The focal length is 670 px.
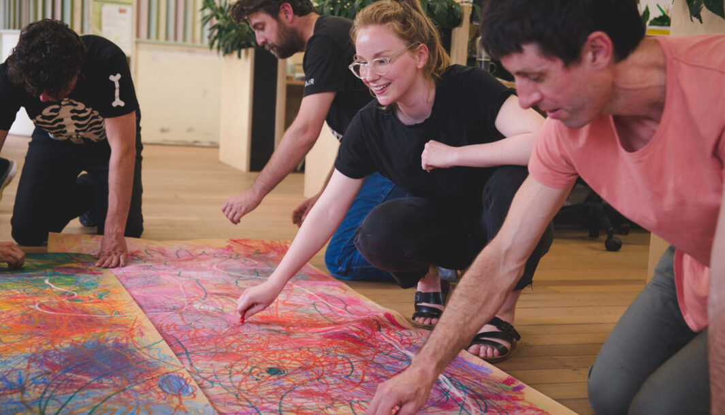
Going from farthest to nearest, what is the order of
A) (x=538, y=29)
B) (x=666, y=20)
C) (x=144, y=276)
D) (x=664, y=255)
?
(x=666, y=20), (x=144, y=276), (x=664, y=255), (x=538, y=29)

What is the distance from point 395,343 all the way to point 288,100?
14.3 feet

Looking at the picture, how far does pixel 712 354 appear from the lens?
0.76 meters

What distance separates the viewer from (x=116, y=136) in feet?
6.91

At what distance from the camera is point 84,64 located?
201 centimetres

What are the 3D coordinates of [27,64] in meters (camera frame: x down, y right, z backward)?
(-0.37, -0.88, -1.75)

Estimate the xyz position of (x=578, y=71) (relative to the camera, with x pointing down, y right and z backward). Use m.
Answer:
(-0.17, 0.27, -0.84)

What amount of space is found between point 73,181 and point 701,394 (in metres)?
2.24

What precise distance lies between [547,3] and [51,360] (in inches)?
42.4

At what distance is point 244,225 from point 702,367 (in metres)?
2.26

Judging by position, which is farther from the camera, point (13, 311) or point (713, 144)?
point (13, 311)

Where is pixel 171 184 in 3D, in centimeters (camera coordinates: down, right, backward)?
(-14, -122, -425)

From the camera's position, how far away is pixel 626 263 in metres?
2.80

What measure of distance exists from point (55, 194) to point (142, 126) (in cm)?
520

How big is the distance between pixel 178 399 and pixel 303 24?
5.05 feet

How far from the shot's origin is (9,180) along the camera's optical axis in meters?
2.73

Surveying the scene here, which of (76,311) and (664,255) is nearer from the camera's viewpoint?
(664,255)

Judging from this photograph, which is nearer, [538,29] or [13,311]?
[538,29]

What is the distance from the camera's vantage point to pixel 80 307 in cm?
161

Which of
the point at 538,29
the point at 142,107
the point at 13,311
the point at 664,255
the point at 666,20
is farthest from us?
the point at 142,107

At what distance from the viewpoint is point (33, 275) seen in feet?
6.14

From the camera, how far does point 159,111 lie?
7.53 m

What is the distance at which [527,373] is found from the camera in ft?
4.84
